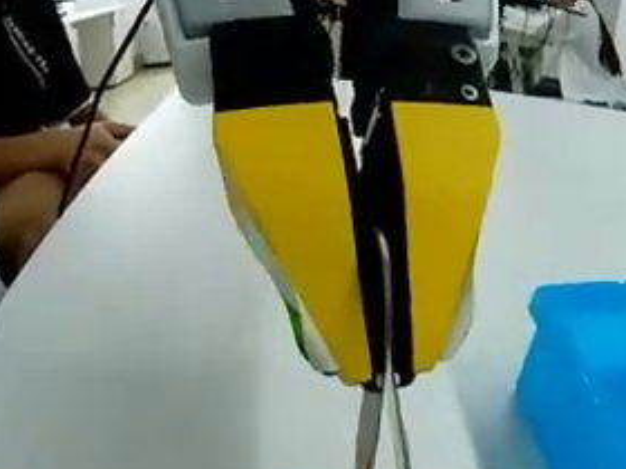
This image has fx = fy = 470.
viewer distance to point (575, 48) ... 172.2 cm.
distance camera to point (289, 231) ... 7.5 cm.
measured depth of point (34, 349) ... 21.0 cm.
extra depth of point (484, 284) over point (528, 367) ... 8.3 cm.
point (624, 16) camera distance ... 330.0 cm.
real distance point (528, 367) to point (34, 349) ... 23.7 cm.
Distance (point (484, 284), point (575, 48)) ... 198.4 cm.
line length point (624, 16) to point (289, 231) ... 472.1 cm.
